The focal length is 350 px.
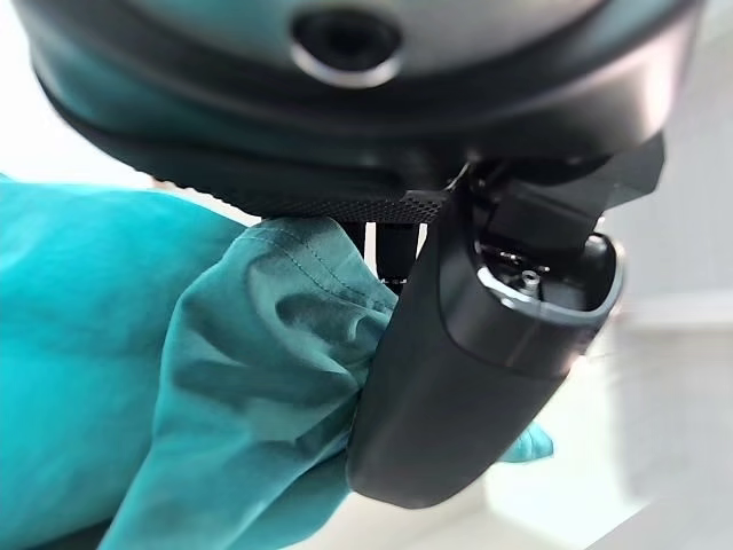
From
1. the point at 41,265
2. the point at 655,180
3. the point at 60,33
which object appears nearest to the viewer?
the point at 60,33

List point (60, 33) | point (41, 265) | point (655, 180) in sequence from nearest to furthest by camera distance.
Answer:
point (60, 33), point (655, 180), point (41, 265)

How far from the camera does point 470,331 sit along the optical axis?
7.0 cm

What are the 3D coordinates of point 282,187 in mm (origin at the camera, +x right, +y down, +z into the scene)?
(-22, -22, 76)

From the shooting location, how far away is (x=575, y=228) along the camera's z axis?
68 millimetres

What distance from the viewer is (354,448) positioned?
97mm

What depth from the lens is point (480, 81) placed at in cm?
4.8

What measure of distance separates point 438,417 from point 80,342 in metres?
0.086

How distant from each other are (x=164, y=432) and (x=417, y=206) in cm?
8.8

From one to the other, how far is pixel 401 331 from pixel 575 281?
0.130 ft

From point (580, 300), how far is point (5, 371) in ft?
0.383

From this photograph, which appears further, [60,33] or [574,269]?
[574,269]

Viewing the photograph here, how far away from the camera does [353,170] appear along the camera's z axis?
0.068 m

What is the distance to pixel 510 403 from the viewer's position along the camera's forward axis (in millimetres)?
77

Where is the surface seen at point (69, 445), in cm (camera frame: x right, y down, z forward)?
(-6.6, 3.3, 7.3)

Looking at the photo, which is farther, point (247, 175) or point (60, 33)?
point (247, 175)

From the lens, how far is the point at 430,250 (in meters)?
0.078

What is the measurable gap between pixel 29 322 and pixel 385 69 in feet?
0.312

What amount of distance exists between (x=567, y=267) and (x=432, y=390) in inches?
1.54

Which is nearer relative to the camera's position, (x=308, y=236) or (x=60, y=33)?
(x=60, y=33)

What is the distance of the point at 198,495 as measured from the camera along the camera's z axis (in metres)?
0.077

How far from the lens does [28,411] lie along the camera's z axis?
0.229ft

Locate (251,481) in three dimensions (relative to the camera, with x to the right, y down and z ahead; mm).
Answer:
(-32, 47, 85)
